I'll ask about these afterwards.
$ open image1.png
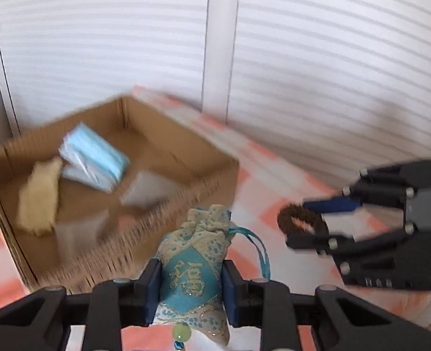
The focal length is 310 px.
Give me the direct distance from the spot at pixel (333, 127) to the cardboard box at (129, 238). 413 mm
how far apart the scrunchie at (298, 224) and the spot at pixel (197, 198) 105 mm
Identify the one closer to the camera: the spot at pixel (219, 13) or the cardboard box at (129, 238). The cardboard box at (129, 238)
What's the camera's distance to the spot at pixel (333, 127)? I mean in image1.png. 523 mm
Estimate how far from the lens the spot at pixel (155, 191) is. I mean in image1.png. 365 mm
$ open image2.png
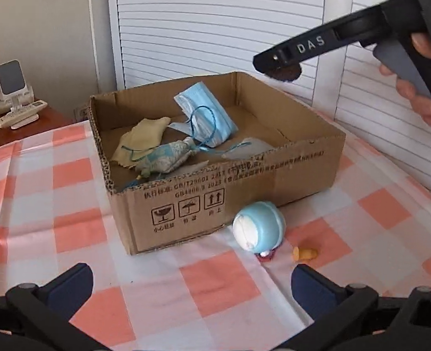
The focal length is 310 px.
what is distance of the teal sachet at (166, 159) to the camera 325 mm
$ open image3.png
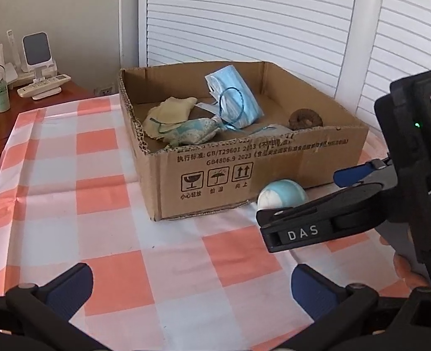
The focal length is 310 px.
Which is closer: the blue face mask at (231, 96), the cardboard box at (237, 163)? The cardboard box
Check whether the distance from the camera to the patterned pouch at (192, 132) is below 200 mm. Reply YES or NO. NO
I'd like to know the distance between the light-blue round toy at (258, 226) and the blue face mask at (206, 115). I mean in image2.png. 192 mm
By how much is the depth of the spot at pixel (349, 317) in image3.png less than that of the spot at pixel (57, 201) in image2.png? 261 mm
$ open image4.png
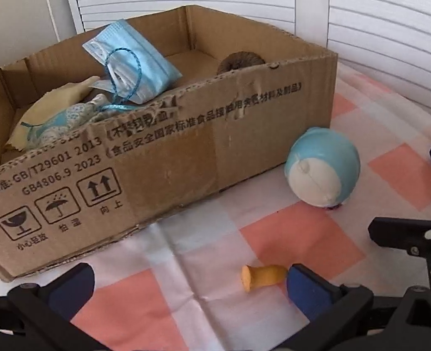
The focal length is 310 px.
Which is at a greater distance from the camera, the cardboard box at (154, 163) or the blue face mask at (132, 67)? The blue face mask
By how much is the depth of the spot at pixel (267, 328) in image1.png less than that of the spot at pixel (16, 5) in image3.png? 600 mm
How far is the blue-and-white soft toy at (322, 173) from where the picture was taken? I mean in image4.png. 164 mm
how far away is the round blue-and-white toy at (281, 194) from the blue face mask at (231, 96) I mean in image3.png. 187 mm
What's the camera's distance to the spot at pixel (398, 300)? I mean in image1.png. 304 mm
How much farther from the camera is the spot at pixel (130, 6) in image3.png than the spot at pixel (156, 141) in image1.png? 475 mm
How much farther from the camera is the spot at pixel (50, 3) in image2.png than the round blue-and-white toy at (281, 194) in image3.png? 497 mm
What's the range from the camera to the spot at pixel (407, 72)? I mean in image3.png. 447 mm
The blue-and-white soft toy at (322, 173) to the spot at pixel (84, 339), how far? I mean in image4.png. 142 mm
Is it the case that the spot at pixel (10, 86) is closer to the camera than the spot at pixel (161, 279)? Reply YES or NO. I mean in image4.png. NO
